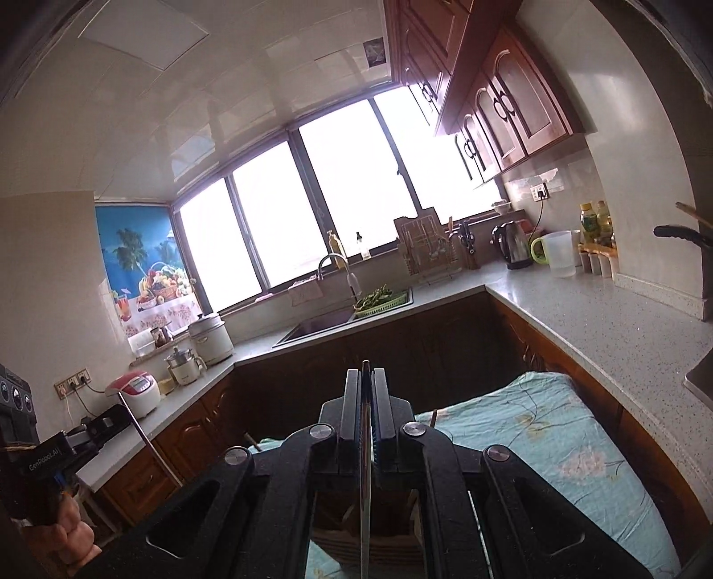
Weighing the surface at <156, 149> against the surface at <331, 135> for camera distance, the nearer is the surface at <156, 149>.
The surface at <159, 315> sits 1.59 meters from the camera.
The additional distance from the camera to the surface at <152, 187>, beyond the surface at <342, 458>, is 1.44 meters.
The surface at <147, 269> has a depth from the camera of 1.56 meters.
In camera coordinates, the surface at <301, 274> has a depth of 1.93 meters.
